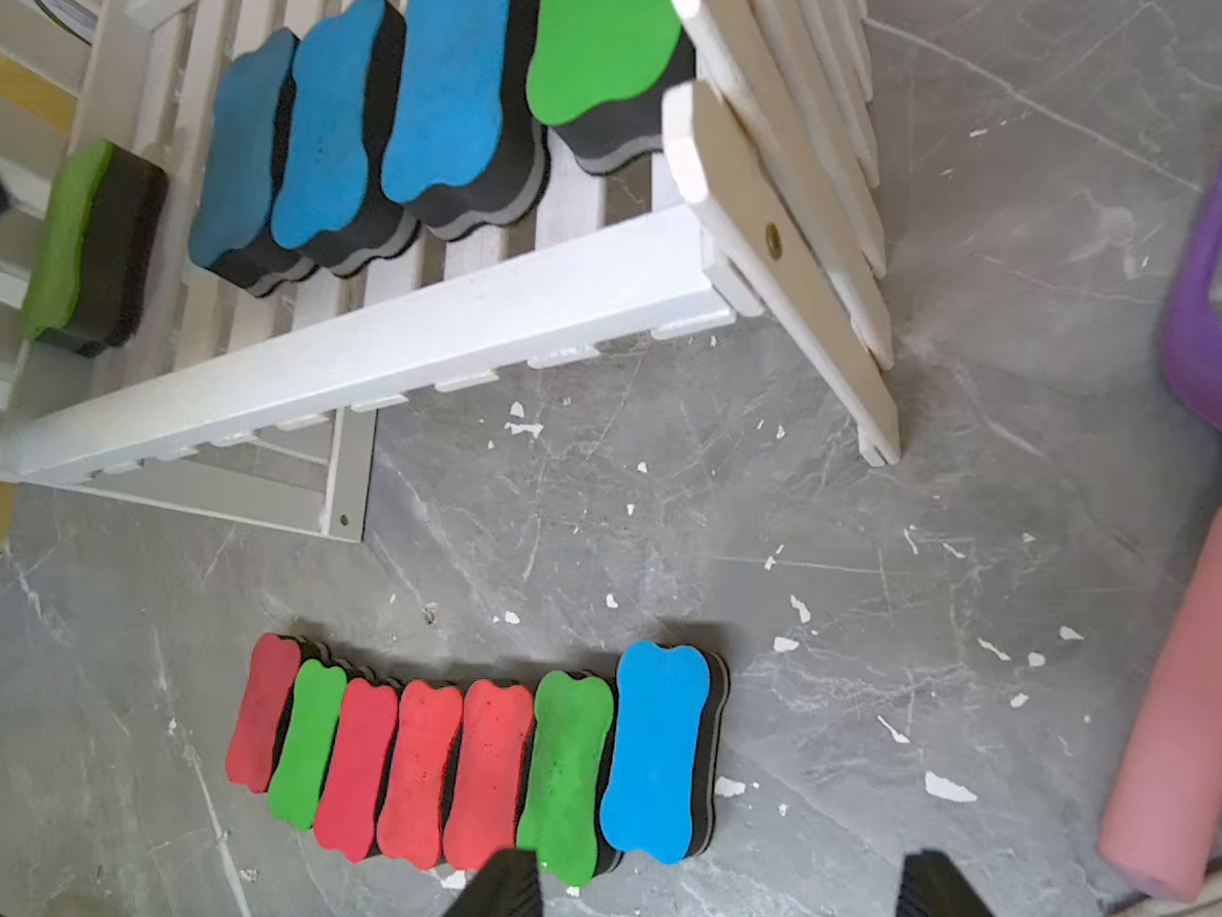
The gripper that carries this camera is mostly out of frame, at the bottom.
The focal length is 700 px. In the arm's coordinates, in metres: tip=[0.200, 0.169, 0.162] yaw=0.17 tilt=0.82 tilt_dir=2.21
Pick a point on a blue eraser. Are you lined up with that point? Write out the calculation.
Blue eraser: at (468, 145)
Where the gripper would land if lowered straight down: (915, 768)
Gap right in the picture: about -0.069 m
Gap up in the picture: about 0.142 m
Picture right, in the arm's axes = (cos(yaw), sin(yaw)) = (cos(0.17), sin(0.17)) = (0.986, 0.169)
Picture up, in the arm's axes = (-sin(yaw), cos(yaw)) = (-0.169, 0.986)
Move = gap right * picture right + gap up * picture up = -0.069 * (0.986, 0.169) + 0.142 * (-0.169, 0.986) = (-0.092, 0.128) m
Goal = tip + move = (0.200, 0.169) + (-0.092, 0.128) = (0.108, 0.297) m
Length of the move = sqrt((-0.092)^2 + 0.128^2) = 0.158 m
Lined up (within 0.02 m)? 0.158 >= 0.02, so no
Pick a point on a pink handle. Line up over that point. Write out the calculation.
Pink handle: at (1168, 793)
Where the gripper would land if lowered straight down: (915, 768)
Gap right in the picture: about 0.070 m
Gap up in the picture: about 0.000 m
Picture right, in the arm's axes = (cos(yaw), sin(yaw)) = (cos(0.17), sin(0.17)) = (0.986, 0.169)
Picture up, in the arm's axes = (-sin(yaw), cos(yaw)) = (-0.169, 0.986)
Move = gap right * picture right + gap up * picture up = 0.070 * (0.986, 0.169) + 0.000 * (-0.169, 0.986) = (0.069, 0.012) m
Goal = tip + move = (0.200, 0.169) + (0.069, 0.012) = (0.269, 0.181) m
Length of the move = sqrt(0.069^2 + 0.012^2) = 0.070 m
Already lined up (within 0.02 m)? 0.070 >= 0.02, so no
